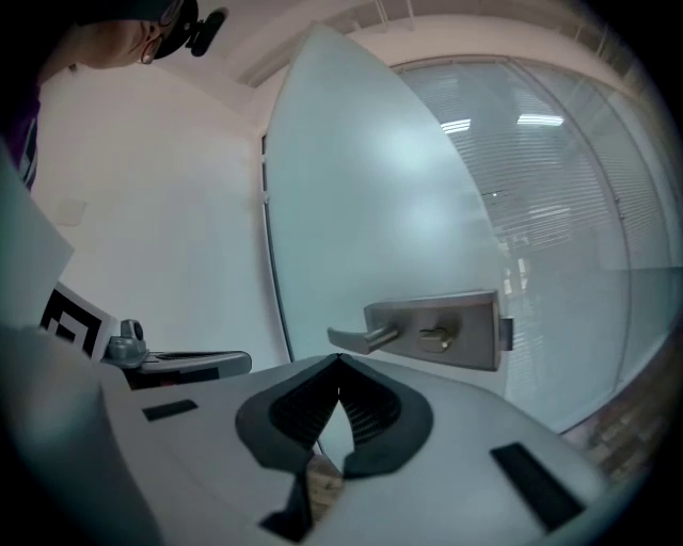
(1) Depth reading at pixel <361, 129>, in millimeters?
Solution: Along the camera's viewing axis, pixel <361, 129> is 651 millimeters out.
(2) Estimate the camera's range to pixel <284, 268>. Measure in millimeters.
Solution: From the lens, pixel <284, 268> is about 815 millimeters away.
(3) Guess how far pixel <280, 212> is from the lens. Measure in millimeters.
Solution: From the look of it, pixel <280, 212> is 836 millimeters from the camera.
